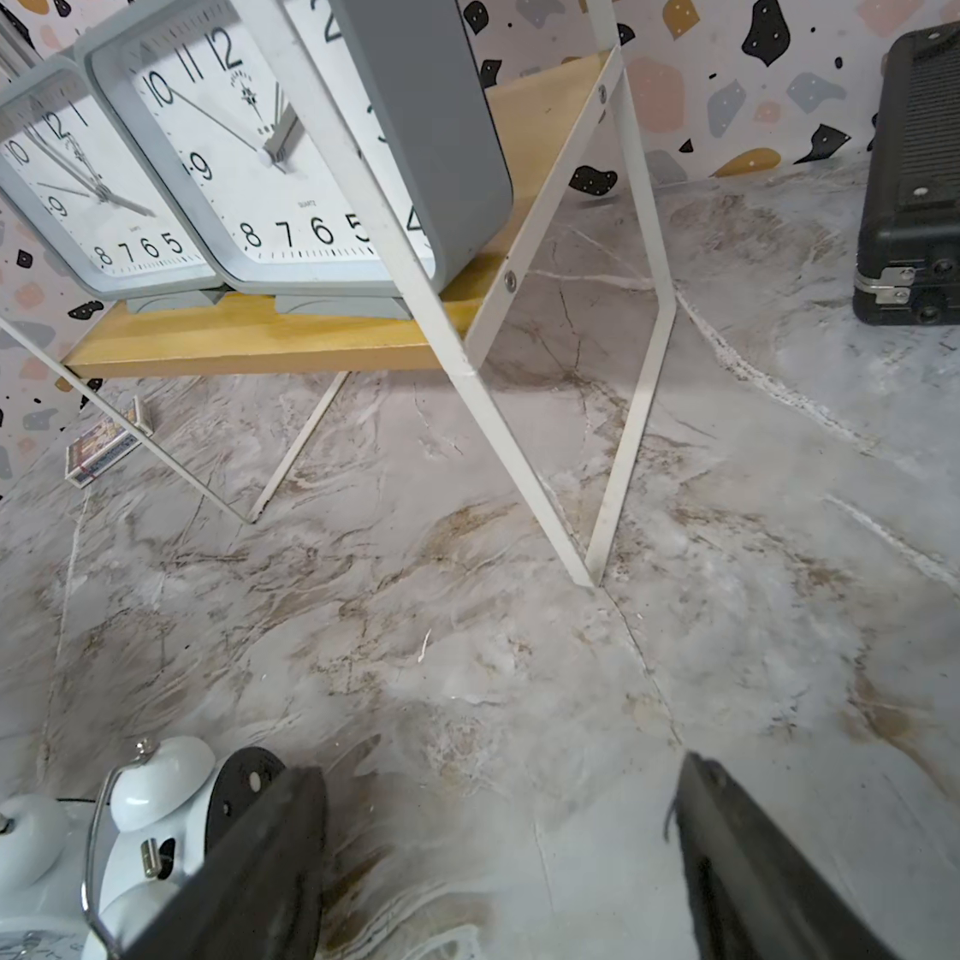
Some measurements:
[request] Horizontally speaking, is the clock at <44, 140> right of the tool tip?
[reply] No.
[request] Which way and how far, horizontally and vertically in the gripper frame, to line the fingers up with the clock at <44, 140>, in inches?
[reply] It's 8 in to the left and 4 in up.
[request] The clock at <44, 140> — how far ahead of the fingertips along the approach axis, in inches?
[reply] That'd be 9 in.
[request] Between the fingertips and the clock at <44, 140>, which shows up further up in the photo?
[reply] In the photo, the clock at <44, 140> appears further up.
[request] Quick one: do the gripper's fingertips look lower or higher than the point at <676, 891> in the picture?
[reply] In the picture, the gripper's fingertips appear higher than the point at <676, 891>.
